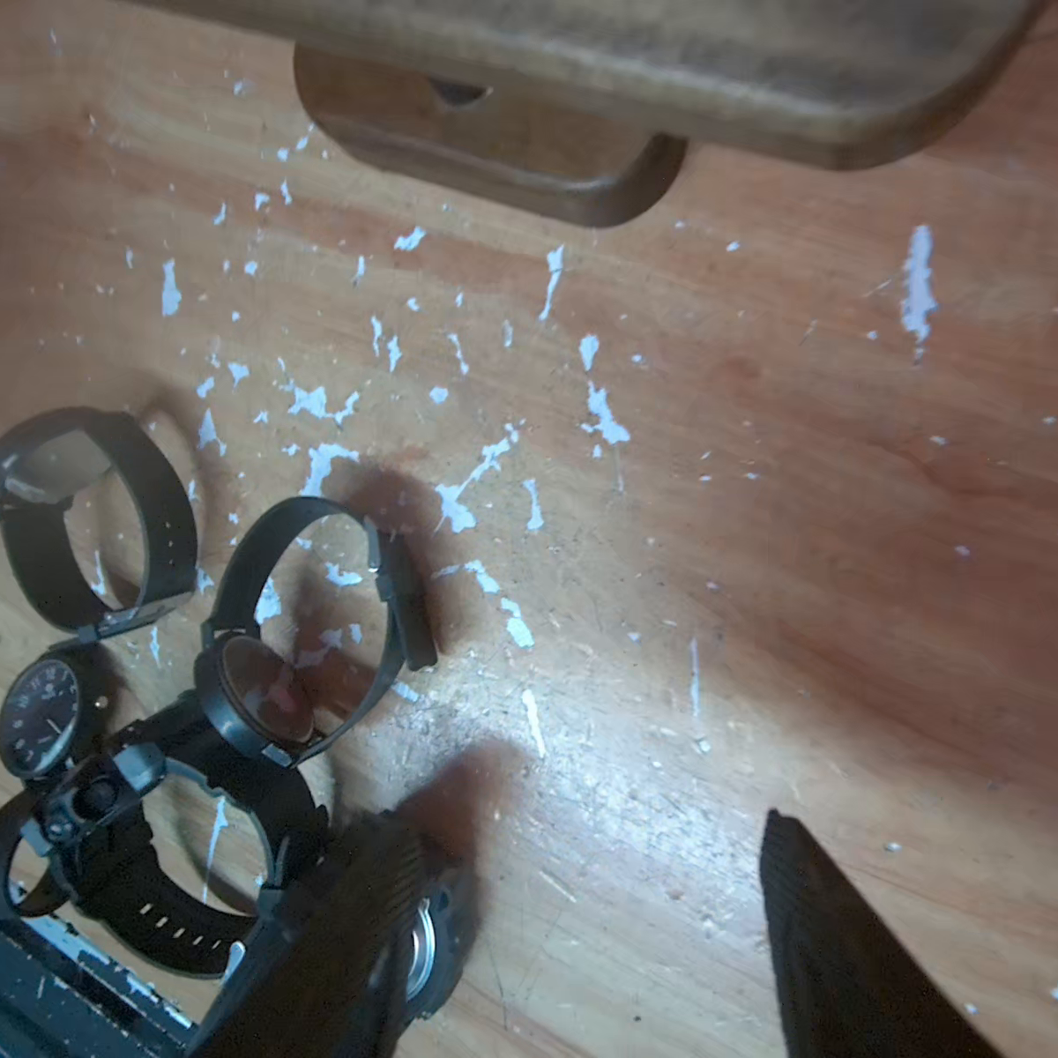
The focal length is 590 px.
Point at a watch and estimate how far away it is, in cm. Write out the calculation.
Pixel: (57, 453)
Endpoints: (7, 554), (181, 483)
Span in the image = sqrt((181 - 7)**2 + (554 - 483)**2) = 188 px
Physical span ~ 6.3 cm
Depth = focal length * physical span / span in the image = 590 * 6.3 / 188 = 19.8 cm
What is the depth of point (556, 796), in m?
0.179
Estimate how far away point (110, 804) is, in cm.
16.3
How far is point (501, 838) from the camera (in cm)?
18.3
